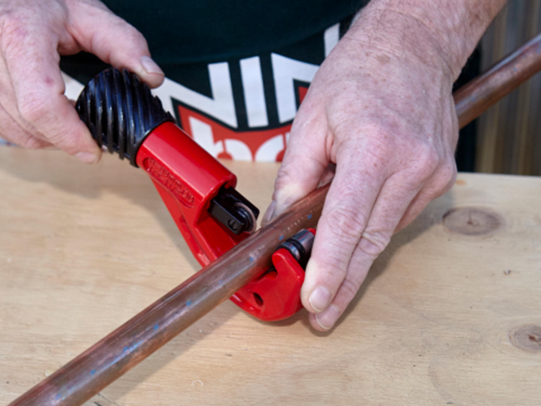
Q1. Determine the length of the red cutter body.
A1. 120 mm

